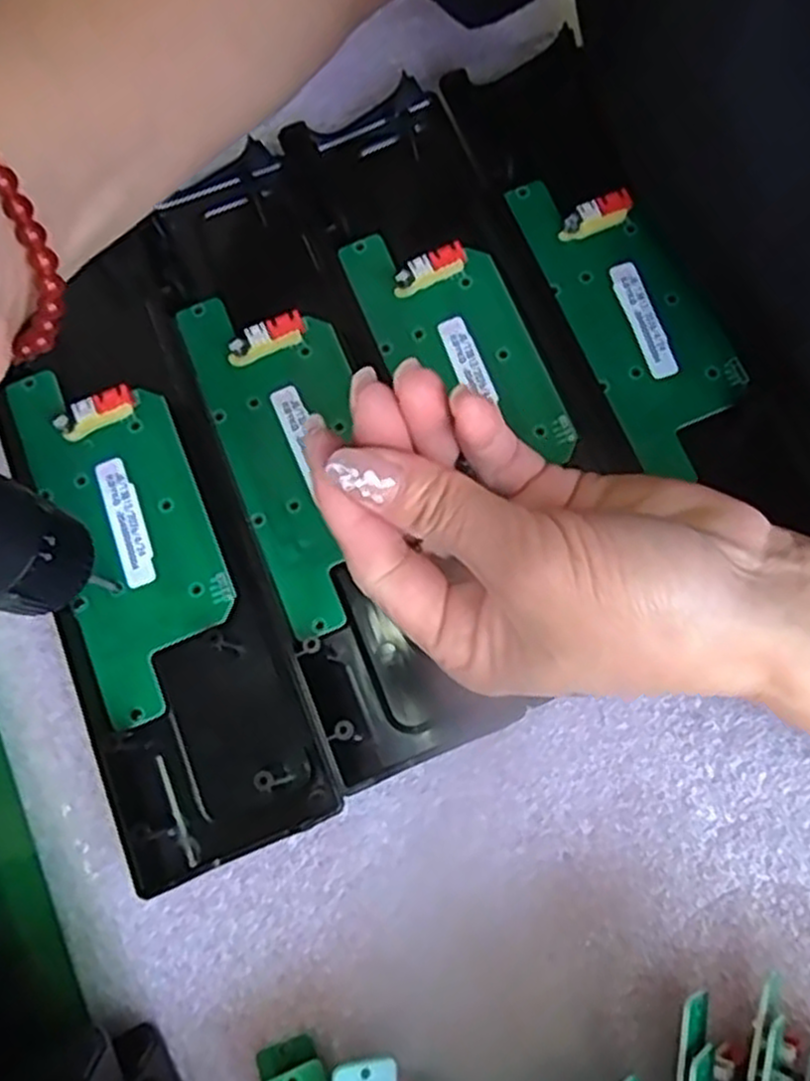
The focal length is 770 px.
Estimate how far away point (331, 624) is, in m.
0.27
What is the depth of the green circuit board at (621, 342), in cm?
29.6
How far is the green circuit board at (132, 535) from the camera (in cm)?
28.2
